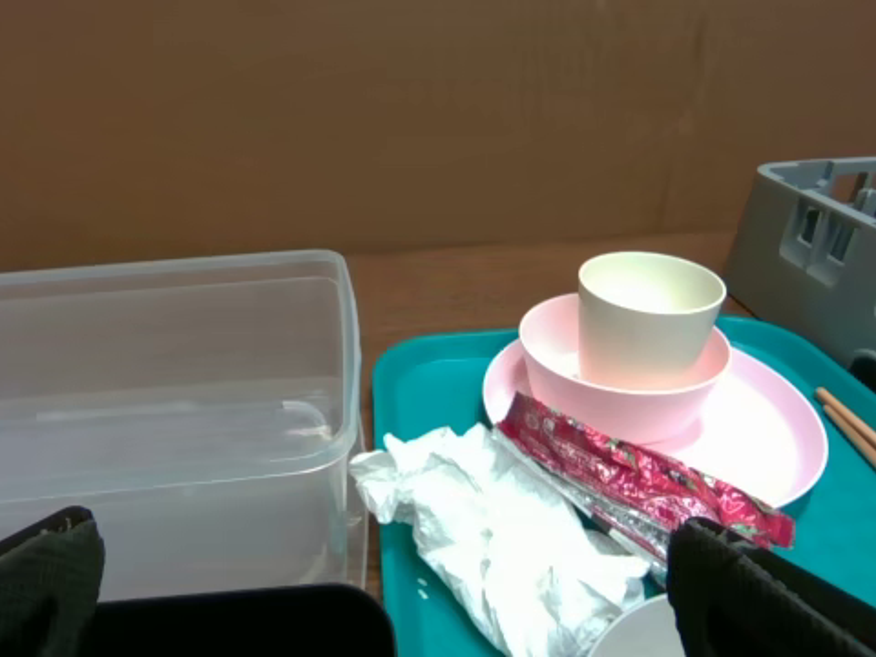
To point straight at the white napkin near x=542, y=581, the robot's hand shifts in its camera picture down.
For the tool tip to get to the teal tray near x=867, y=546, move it 0.226 m right, 0.141 m down and 0.133 m forward.
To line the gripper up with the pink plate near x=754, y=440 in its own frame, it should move 0.207 m right and 0.131 m down.
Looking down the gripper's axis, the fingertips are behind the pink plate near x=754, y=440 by 0.202 m.
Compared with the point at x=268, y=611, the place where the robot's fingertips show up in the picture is higher.
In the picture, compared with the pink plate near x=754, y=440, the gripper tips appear lower.
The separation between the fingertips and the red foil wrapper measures 0.208 m.
